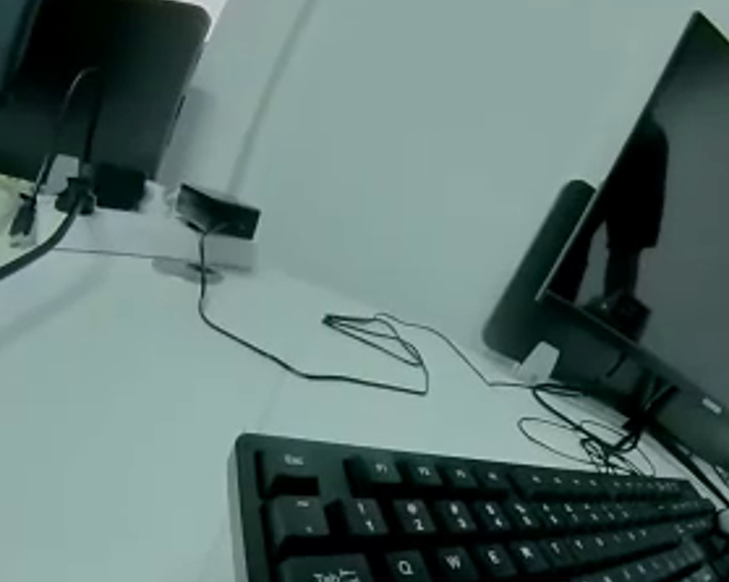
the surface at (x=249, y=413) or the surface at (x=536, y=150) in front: the surface at (x=249, y=413)
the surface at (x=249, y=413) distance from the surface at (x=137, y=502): 0.083 m
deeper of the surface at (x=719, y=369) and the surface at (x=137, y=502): the surface at (x=719, y=369)
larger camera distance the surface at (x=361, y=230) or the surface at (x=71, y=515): the surface at (x=361, y=230)
